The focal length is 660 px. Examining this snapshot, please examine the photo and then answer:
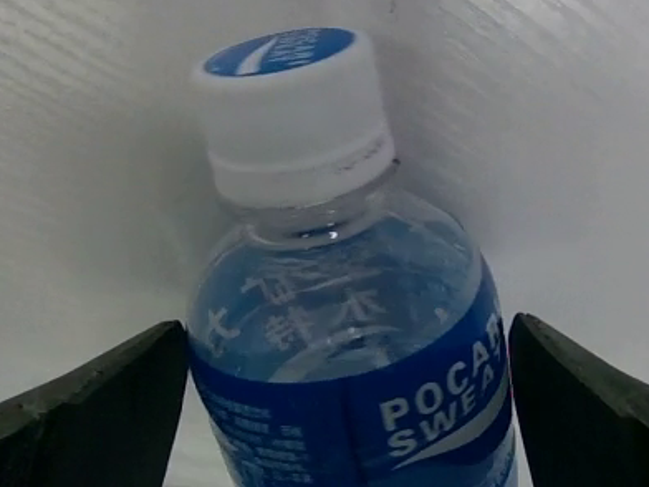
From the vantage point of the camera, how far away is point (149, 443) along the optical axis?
0.12m

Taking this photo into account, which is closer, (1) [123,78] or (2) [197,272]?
(1) [123,78]

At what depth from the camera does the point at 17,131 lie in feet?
0.46

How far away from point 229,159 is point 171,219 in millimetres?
28

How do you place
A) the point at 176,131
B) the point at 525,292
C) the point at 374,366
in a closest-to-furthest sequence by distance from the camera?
the point at 374,366 < the point at 176,131 < the point at 525,292

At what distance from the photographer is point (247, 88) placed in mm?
124

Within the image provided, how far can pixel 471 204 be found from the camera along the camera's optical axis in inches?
6.12

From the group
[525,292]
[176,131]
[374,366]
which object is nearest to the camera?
[374,366]

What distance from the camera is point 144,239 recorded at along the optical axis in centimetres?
15.5

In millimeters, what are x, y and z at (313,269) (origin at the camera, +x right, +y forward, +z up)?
(-2, 126, -5)

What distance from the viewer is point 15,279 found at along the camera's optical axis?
0.16m

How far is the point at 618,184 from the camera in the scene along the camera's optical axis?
0.512 ft

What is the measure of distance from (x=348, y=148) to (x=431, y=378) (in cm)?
4.7

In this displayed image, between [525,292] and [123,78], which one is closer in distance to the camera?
[123,78]

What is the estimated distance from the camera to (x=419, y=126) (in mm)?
144

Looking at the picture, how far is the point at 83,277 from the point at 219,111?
0.192 ft

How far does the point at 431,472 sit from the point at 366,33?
88mm

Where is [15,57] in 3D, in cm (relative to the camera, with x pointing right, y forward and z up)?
(-6.0, 13.1, 3.6)

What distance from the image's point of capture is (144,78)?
13.5cm

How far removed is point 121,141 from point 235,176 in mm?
28

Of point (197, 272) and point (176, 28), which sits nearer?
point (176, 28)

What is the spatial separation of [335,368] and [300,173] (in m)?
0.04

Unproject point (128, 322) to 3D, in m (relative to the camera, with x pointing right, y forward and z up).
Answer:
(-0.049, 0.167, -0.020)
